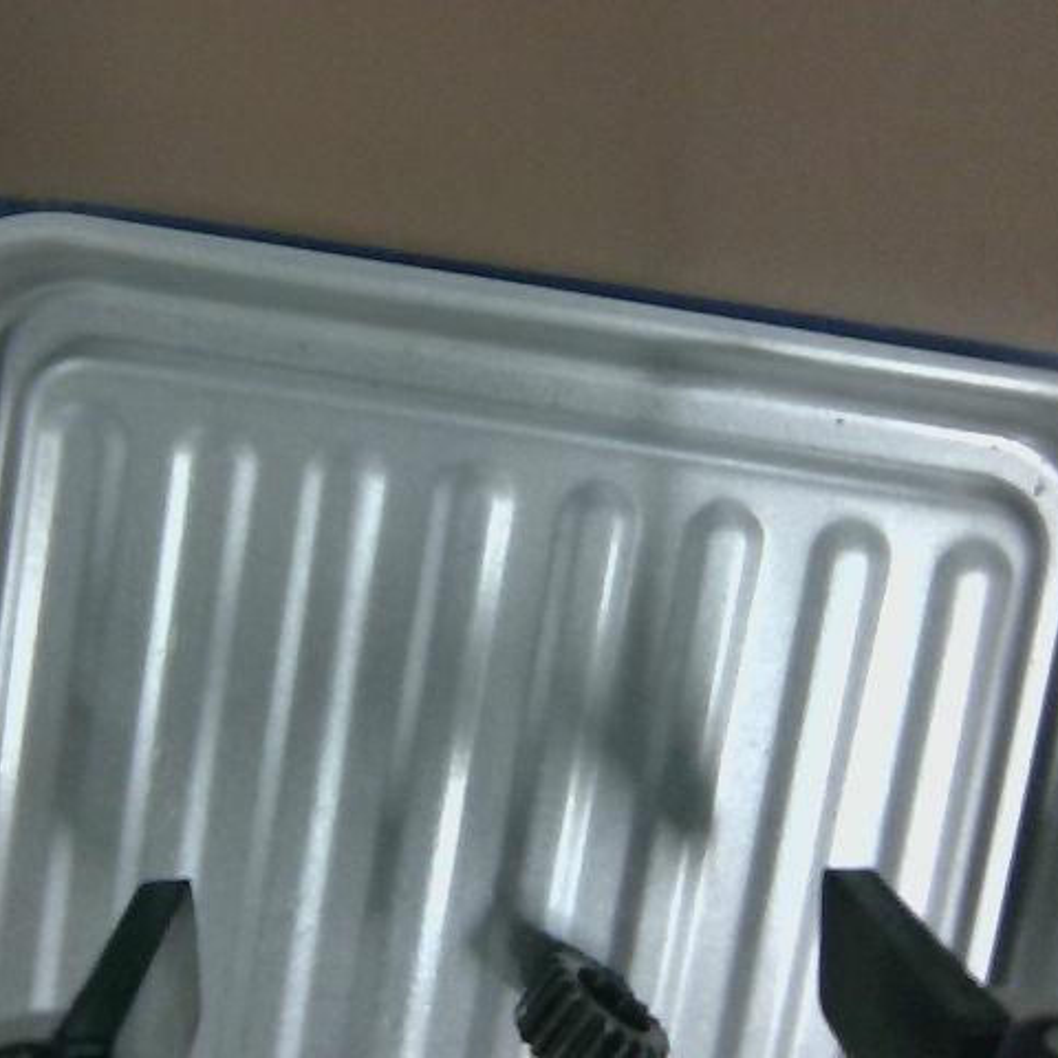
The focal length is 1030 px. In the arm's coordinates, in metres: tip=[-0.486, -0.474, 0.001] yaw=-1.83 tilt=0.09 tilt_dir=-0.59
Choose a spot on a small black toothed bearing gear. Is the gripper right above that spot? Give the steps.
Small black toothed bearing gear: at (580, 1012)
Spot straight below the gripper: (497, 885)
Error right in the image ~ 0.011 m
Error up in the image ~ -0.013 m
Image right, in the arm's axes = (cos(yaw), sin(yaw)) = (cos(-1.83), sin(-1.83)) = (-0.256, -0.967)
Image up, in the arm's axes = (-sin(yaw), cos(yaw)) = (0.967, -0.256)
Move = error right * image right + error up * image up = 0.011 * (-0.256, -0.967) + (-0.013) * (0.967, -0.256) = (-0.015, -0.007) m
Target = tip + move = (-0.486, -0.474) + (-0.015, -0.007) = (-0.501, -0.481) m
Length of the move = sqrt((-0.015)**2 + (-0.007)**2) = 0.017 m
Lined up (within 0.02 m)? 0.017 < 0.02, so yes
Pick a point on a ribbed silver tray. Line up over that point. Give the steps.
Ribbed silver tray: at (400, 605)
Spot straight below the gripper: (497, 885)
Error right in the image ~ -0.014 m
Error up in the image ~ 0.046 m
Image right, in the arm's axes = (cos(yaw), sin(yaw)) = (cos(-1.83), sin(-1.83)) = (-0.256, -0.967)
Image up, in the arm's axes = (-sin(yaw), cos(yaw)) = (0.967, -0.256)
Move = error right * image right + error up * image up = -0.014 * (-0.256, -0.967) + 0.046 * (0.967, -0.256) = (0.048, 0.002) m
Target = tip + move = (-0.486, -0.474) + (0.048, 0.002) = (-0.438, -0.472) m
Length of the move = sqrt(0.048**2 + 0.002**2) = 0.048 m
Lined up to begin with (within 0.02 m)? 0.048 >= 0.02, so no
